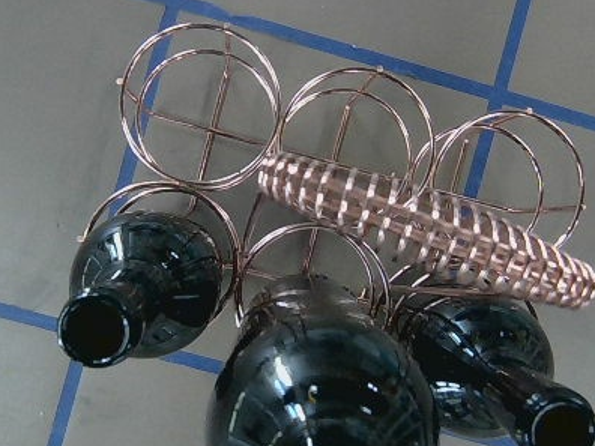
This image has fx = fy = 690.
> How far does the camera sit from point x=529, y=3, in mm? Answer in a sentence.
Its depth is about 498 millimetres.
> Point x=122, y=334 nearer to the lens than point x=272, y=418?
no
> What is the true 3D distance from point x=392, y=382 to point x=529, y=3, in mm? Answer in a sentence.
The distance is about 381 millimetres.
